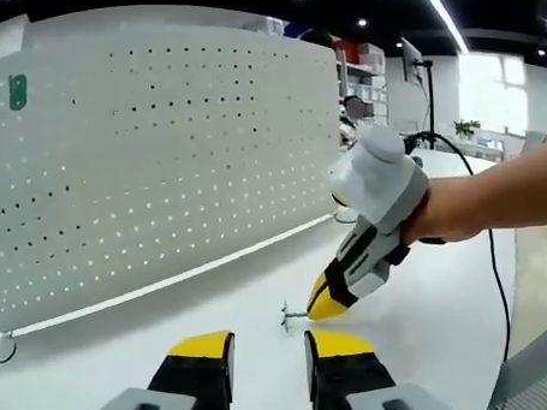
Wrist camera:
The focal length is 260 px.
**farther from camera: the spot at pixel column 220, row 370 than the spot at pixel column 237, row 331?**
No.

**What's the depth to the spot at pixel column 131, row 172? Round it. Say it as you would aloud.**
Twenty-eight centimetres.

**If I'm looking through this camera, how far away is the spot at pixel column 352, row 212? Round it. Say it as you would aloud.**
Fifty-seven centimetres.

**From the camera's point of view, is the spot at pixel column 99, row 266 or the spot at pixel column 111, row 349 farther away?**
The spot at pixel column 99, row 266.

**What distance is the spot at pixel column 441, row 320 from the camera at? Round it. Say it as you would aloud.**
Twenty-three centimetres.

